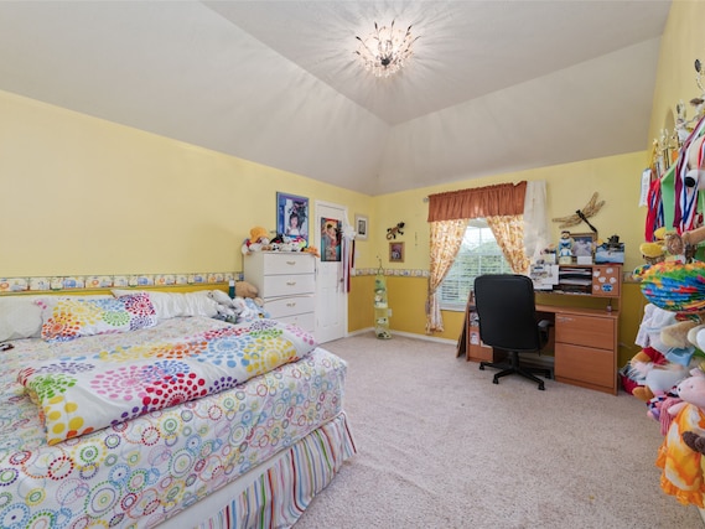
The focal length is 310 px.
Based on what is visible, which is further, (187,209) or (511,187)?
(511,187)

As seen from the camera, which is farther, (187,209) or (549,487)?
(187,209)

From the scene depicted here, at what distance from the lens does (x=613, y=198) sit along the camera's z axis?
361 cm

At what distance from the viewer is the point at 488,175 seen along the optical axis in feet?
14.2

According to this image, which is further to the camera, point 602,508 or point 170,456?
point 602,508

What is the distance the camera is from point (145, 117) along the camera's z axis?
2713 mm

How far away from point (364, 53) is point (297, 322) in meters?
2.79

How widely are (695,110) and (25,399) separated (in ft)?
10.5

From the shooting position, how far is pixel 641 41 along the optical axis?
269 cm

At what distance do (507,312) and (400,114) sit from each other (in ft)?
8.60

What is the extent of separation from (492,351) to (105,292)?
401 cm

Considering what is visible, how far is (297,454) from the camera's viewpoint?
1.50 meters

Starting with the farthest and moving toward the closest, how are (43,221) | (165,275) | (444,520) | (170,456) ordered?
(165,275), (43,221), (444,520), (170,456)

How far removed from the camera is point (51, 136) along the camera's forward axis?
7.61 ft

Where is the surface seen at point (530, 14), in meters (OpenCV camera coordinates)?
(1.29, -1.83, 2.36)

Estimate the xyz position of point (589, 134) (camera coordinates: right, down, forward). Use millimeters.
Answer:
(2515, -1392, 3500)

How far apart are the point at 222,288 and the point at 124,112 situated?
1.85 m

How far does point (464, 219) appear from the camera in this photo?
450 centimetres

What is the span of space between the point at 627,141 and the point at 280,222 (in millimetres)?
3933

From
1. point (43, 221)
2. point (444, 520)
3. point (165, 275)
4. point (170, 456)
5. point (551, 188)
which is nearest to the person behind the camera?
point (170, 456)

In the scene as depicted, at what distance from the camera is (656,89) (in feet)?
9.50

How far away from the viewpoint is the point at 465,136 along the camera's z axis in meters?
3.97

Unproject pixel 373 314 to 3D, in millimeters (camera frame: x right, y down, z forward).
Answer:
(351, 872, 5549)
